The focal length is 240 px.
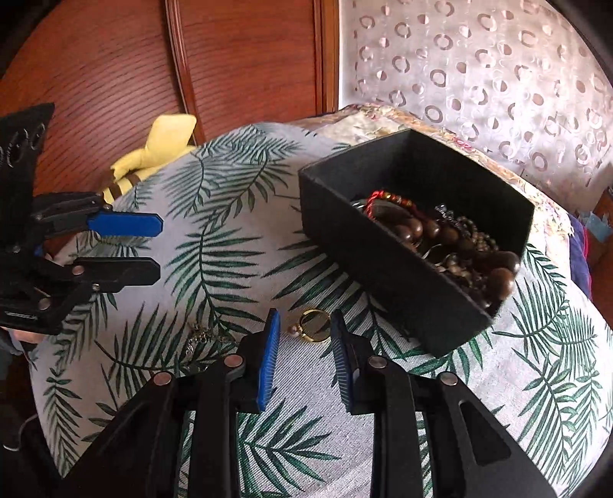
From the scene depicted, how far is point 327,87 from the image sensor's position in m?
1.04

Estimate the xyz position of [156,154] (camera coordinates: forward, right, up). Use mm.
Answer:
(439, -352, 245)

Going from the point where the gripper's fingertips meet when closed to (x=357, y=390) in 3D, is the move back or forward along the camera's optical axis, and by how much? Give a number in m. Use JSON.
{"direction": "back", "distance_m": 0.060}

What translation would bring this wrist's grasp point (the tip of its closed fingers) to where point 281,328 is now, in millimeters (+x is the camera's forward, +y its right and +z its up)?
(3, -15, -4)

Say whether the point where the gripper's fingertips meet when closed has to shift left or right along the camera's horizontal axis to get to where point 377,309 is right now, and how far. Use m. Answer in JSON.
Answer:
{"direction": "right", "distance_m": 0.042}

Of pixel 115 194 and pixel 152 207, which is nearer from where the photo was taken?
pixel 152 207

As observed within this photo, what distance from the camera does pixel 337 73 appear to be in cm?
163.8

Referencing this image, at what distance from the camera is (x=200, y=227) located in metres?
0.19

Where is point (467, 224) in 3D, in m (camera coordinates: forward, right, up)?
(0.158, 0.133, 0.028)

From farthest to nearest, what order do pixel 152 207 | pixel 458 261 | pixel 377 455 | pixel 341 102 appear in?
pixel 341 102, pixel 152 207, pixel 458 261, pixel 377 455

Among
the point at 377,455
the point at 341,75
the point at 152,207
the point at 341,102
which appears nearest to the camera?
the point at 377,455

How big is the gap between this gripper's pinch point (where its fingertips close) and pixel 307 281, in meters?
0.03

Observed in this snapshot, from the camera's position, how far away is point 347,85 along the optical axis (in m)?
1.71

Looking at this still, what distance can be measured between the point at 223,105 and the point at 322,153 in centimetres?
72.5

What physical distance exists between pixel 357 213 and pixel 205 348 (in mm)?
114

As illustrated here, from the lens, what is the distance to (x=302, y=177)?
13.0cm

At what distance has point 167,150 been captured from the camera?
45.5 centimetres

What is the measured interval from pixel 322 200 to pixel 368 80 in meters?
2.14

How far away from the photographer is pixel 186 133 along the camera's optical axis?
0.47m

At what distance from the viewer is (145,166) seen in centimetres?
44.3

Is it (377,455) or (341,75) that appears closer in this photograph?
(377,455)

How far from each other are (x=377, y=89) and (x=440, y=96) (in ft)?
1.84

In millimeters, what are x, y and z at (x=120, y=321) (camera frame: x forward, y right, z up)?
(135, -142, -49)

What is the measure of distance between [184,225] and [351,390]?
0.19 m

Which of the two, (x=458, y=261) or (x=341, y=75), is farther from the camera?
(x=341, y=75)

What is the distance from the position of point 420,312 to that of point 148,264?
0.14 metres

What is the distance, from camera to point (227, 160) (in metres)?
0.26
